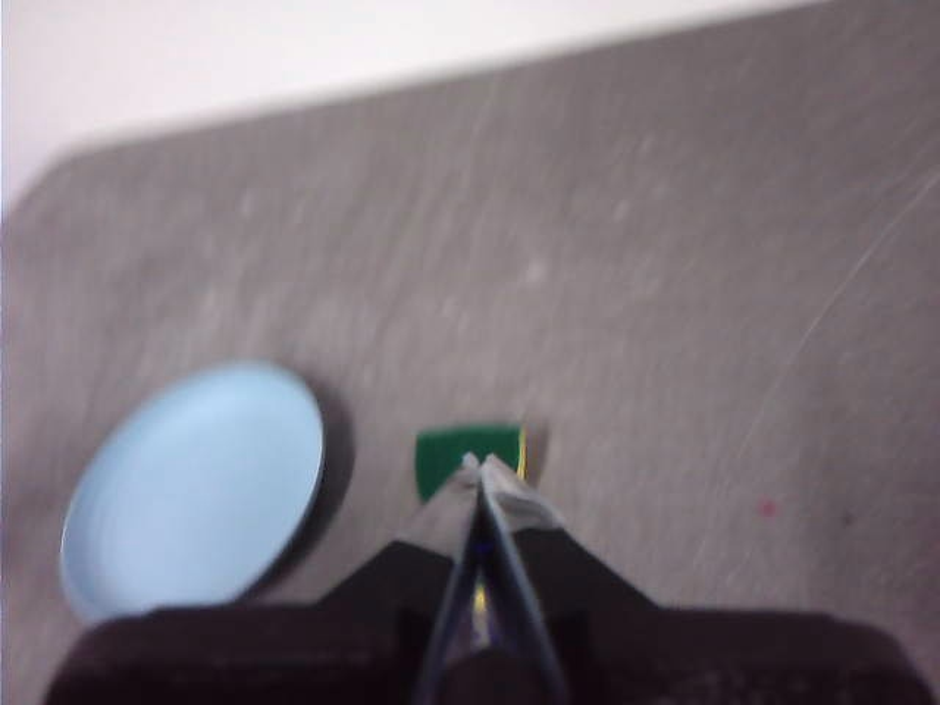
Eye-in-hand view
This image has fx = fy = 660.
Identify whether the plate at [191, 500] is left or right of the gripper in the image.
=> left
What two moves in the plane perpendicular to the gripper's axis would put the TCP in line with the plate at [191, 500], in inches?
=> 8.1 in to the left, 7.8 in down
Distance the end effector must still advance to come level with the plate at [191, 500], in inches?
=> 11.3 in
